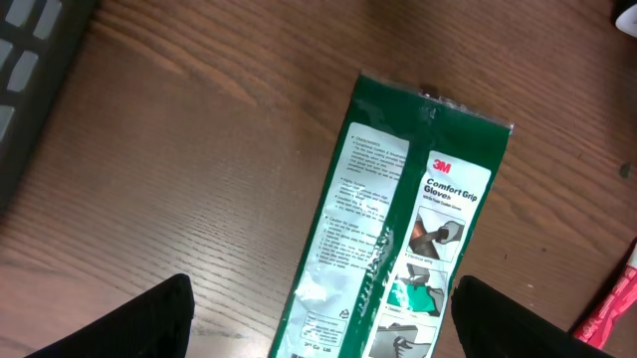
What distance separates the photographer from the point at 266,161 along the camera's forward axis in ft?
0.870

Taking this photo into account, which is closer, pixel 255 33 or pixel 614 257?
pixel 255 33

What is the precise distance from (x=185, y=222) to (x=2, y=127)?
0.126m

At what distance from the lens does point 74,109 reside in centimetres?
24.8

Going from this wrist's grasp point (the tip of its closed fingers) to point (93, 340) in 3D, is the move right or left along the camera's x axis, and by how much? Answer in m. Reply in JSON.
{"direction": "left", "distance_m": 0.041}

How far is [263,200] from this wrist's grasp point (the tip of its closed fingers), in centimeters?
17.8

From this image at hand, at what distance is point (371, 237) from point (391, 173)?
0.054 m

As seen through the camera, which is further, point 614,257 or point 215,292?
point 614,257

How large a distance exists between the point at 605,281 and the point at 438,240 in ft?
0.596

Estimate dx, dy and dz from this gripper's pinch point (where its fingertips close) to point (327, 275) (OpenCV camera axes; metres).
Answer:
(0.007, 0.045, 0.169)

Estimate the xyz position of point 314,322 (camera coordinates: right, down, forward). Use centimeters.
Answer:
(-0.6, 11.7, 26.4)

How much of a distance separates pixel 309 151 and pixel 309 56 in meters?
0.078

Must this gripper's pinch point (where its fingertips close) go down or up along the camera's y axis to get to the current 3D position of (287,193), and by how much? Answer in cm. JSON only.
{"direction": "up", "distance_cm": 2.2}

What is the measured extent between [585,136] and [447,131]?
0.142 meters

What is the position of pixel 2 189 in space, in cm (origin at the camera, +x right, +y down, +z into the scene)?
(-22.6, 0.7, 22.7)

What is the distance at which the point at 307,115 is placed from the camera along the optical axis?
26.7 centimetres

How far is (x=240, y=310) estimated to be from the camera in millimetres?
269

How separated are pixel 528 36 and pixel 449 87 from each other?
8.7cm

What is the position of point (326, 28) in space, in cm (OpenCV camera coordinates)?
(0.5, -12.5, 26.6)

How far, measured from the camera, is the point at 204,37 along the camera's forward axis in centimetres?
25.6

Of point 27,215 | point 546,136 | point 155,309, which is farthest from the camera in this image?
point 546,136

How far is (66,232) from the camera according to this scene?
0.826 ft

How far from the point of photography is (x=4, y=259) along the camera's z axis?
0.248 metres

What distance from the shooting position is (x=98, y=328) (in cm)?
6.2

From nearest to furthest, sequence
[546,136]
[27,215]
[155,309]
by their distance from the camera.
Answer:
[155,309] < [27,215] < [546,136]

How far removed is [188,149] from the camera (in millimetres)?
258

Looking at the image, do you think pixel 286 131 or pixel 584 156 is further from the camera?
pixel 584 156
